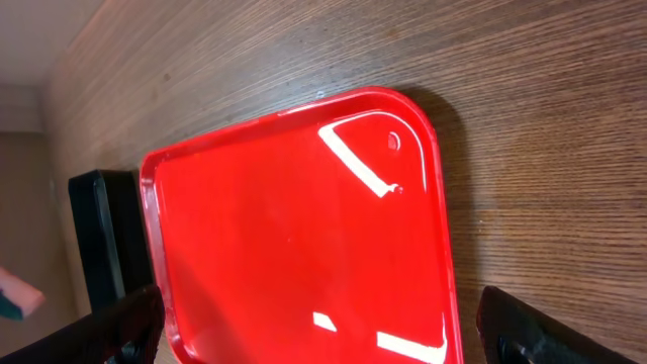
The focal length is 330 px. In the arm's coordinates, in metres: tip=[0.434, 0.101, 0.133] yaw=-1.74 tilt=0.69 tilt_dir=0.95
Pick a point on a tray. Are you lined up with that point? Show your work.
Tray: at (295, 212)
Where the gripper would land if lowered vertically: (447, 215)
Offset right in the picture ≈ -0.134 m
Offset up in the picture ≈ -0.022 m
Picture right, in the arm's axes = (cos(yaw), sin(yaw)) = (cos(-1.74), sin(-1.74)) = (-0.168, -0.986)
Picture up, in the arm's axes = (-sin(yaw), cos(yaw)) = (0.986, -0.168)
Move = offset right · picture right + offset up · picture up = -0.134 · (-0.168, -0.986) + (-0.022) · (0.986, -0.168) = (0.001, 0.136) m
Goal = tip + move = (0.434, 0.101) + (0.001, 0.136) = (0.435, 0.237) m
Length of the move = √(0.001² + 0.136²) = 0.136 m
Lined up (within 0.02 m)? 0.136 ≥ 0.02, so no
